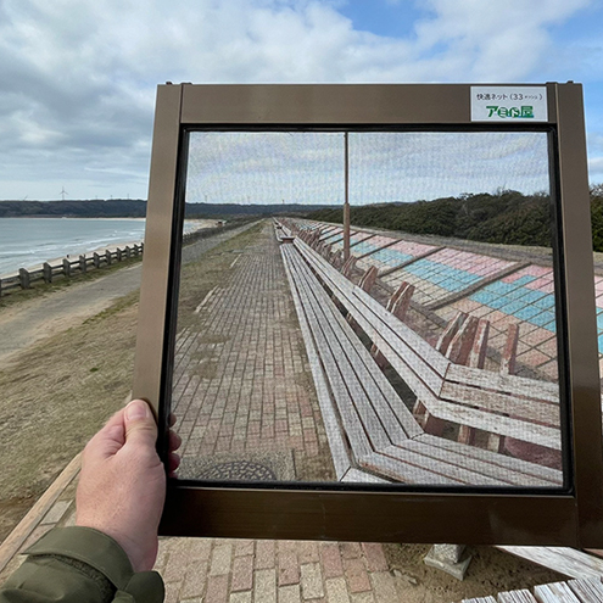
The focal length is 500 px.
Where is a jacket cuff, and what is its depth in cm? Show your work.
Position in the image: (87, 552)
Opposite edges: (43, 536), (132, 568)
Apparent size = sqrt((132 - 43)^2 + (568 - 536)^2) = 95 px
Real size ≈ 7.2 cm
Distance from the camera = focal length * real size / apparent size = 500 * 7.2 / 95 = 37.9 cm
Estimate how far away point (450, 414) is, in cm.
51.9
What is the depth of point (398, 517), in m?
0.48
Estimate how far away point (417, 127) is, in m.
0.50
